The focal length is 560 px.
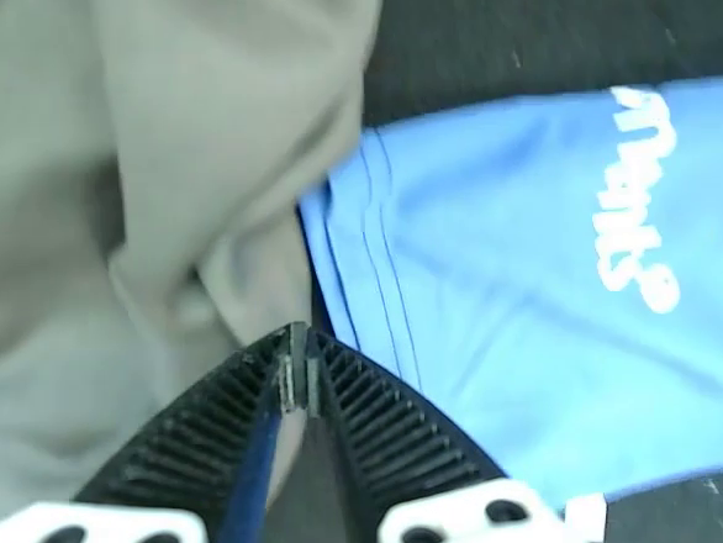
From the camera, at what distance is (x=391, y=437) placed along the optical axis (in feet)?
0.323

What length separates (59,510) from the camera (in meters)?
0.077

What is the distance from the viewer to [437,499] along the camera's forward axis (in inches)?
3.26

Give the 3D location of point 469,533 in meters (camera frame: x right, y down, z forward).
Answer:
(0.015, 0.036, 0.077)

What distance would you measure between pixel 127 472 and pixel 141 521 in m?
0.014

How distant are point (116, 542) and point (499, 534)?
50 mm

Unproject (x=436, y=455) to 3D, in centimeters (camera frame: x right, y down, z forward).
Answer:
(1.2, 3.1, 9.4)

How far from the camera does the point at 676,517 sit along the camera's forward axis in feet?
0.748

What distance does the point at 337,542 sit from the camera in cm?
21.6

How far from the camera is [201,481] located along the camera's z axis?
0.289 feet

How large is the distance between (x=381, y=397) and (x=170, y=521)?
0.045 m

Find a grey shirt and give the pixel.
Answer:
[132, 161]

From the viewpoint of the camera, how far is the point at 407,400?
0.348 ft

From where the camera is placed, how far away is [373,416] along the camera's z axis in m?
0.104
